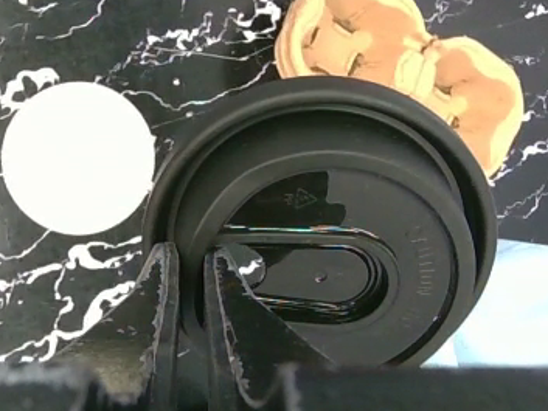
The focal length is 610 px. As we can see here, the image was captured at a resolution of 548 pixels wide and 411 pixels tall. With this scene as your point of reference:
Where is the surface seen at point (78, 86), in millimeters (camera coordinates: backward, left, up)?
(-338, 113, 69)

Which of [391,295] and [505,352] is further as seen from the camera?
[505,352]

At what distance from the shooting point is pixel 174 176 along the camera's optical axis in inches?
5.61

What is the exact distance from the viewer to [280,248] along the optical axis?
144 millimetres

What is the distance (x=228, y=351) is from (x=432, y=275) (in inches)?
3.02

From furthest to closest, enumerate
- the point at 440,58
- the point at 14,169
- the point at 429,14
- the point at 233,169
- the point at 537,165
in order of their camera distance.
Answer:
the point at 537,165, the point at 429,14, the point at 440,58, the point at 14,169, the point at 233,169

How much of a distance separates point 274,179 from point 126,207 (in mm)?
241

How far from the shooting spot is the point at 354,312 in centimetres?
15.3

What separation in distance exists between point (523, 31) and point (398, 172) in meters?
0.56

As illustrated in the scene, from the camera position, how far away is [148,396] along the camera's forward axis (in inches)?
3.03

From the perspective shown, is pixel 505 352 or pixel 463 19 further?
pixel 463 19

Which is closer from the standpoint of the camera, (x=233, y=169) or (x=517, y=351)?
(x=233, y=169)

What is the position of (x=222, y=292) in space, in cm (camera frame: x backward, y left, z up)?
(-11.0, 0.9, -1.5)

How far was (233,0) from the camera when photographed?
1.573 ft

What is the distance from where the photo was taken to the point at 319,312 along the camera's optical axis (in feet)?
0.51

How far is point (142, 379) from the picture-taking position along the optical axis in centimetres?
7.2

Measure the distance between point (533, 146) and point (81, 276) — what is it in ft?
1.49

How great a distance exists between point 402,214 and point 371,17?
0.38 m

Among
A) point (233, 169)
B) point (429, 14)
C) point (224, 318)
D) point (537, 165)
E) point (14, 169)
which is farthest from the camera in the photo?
point (537, 165)

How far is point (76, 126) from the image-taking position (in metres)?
0.34

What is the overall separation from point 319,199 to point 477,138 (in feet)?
1.39

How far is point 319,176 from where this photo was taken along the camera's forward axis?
0.13 m

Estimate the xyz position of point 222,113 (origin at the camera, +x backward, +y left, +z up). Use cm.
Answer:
(-13.7, 1.2, 2.1)
